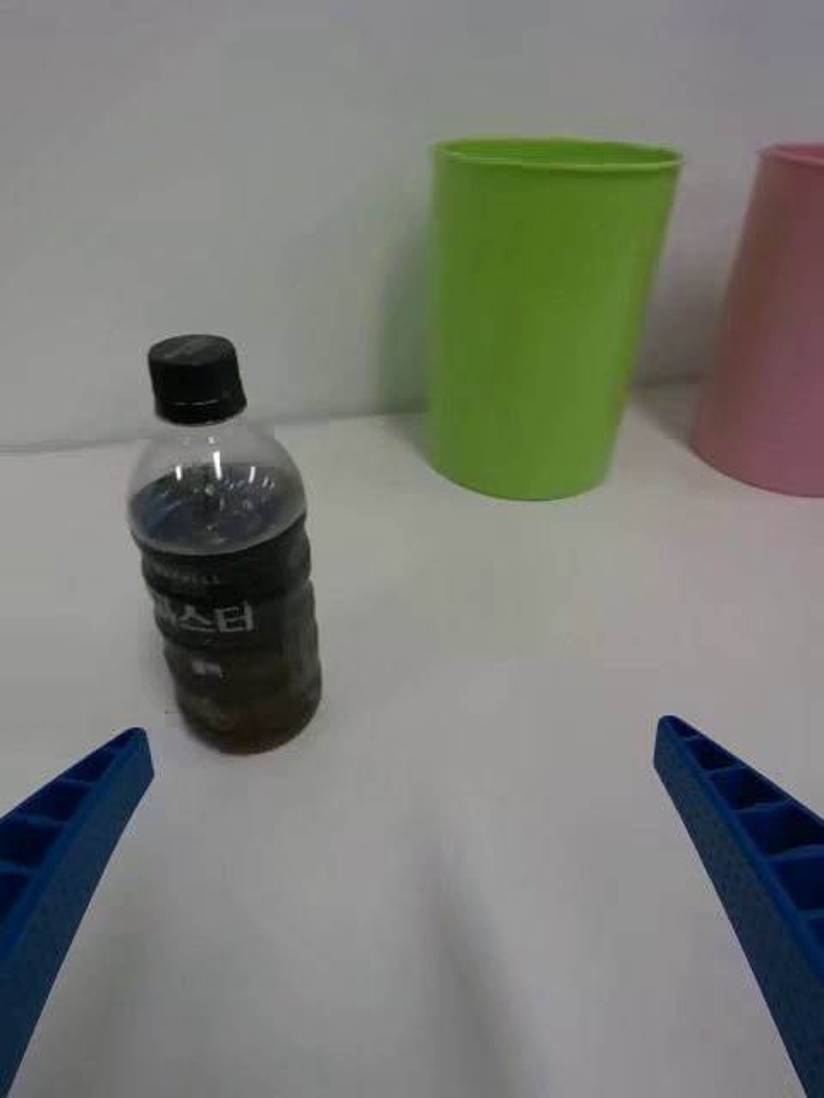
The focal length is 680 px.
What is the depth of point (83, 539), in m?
0.458
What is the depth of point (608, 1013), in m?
0.220
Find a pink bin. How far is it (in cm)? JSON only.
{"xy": [763, 402], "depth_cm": 50.2}
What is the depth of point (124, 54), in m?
0.430
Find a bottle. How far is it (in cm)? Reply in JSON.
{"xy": [218, 524], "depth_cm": 24.2}
